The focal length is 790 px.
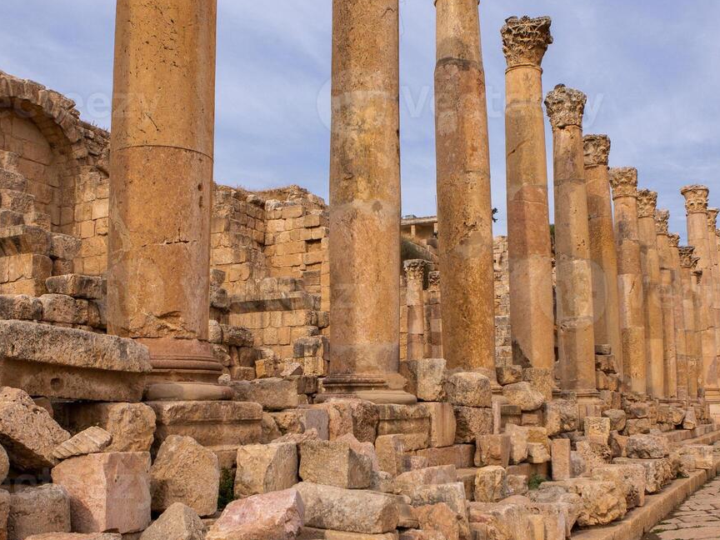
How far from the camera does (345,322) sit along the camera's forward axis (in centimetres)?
859

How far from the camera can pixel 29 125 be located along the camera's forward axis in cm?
1726

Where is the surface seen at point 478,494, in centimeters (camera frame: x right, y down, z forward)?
(114, 215, 745)

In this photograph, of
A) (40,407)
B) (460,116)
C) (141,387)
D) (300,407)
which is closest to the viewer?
(40,407)

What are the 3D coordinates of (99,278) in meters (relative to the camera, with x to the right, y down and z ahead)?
(-3.36, 0.13, 10.52)

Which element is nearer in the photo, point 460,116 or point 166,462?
point 166,462

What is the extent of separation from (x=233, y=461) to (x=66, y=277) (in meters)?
5.92

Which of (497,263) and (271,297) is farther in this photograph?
(497,263)

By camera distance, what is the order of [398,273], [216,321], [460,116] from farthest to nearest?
[216,321] > [460,116] > [398,273]

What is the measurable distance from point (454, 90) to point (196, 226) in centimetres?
739

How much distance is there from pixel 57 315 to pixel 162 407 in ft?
16.3

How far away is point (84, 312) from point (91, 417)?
5746mm

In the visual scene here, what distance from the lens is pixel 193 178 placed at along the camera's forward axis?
20.0ft

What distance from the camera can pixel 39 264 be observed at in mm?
11269

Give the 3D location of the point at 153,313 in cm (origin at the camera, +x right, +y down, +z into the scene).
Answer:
(-149, 32, 585)

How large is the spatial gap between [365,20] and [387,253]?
259 cm

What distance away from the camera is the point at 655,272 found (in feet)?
85.3

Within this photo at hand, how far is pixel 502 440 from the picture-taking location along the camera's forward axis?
9355 millimetres

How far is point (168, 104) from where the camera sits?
6.04 m

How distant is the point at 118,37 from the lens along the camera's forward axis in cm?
621

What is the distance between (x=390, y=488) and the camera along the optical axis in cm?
559

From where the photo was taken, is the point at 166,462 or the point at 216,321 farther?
the point at 216,321

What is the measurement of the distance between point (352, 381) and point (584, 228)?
39.5 feet
